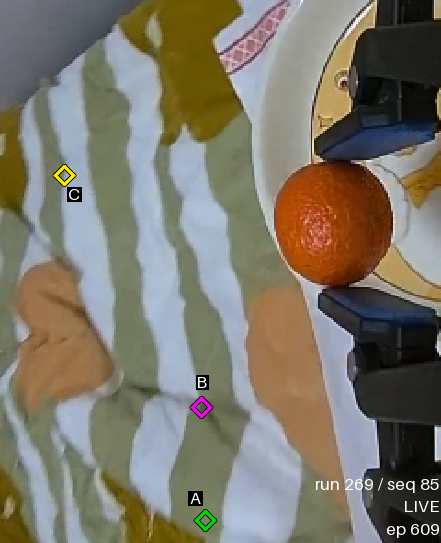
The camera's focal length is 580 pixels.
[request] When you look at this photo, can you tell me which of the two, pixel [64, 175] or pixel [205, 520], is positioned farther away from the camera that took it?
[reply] Pixel [64, 175]
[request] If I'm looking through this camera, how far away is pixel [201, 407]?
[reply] 62.6 cm
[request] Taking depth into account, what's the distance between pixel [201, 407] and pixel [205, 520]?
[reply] 13.1 cm
